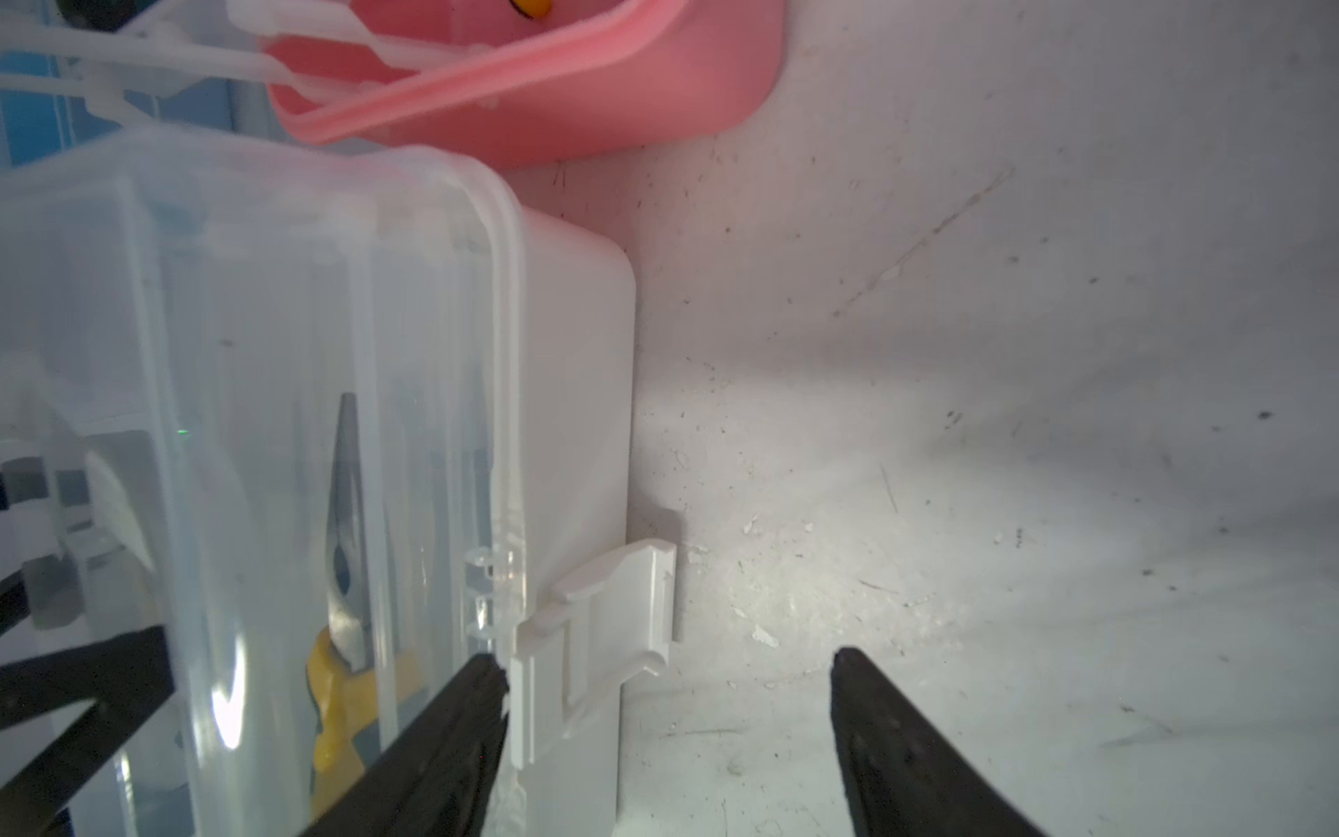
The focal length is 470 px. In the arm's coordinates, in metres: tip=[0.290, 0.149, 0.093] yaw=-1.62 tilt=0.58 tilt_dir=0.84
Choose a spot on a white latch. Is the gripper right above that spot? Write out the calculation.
White latch: at (597, 635)
Where the gripper would land: (767, 542)
Gap right in the image ≈ -0.042 m
Gap up in the image ≈ -0.020 m
Image right, in the arm's axes = (cos(yaw), sin(yaw)) = (cos(-1.62), sin(-1.62)) = (-0.049, -0.999)
Image up, in the arm's axes = (-sin(yaw), cos(yaw)) = (0.999, -0.049)
Move = gap right * image right + gap up * image up = -0.042 * (-0.049, -0.999) + (-0.020) * (0.999, -0.049) = (-0.018, 0.043) m
Goal = tip + move = (0.290, 0.149) + (-0.018, 0.043) = (0.272, 0.192) m
Length of the move = sqrt((-0.018)^2 + 0.043^2) = 0.047 m
Lined up (within 0.02 m)? 0.047 >= 0.02, so no
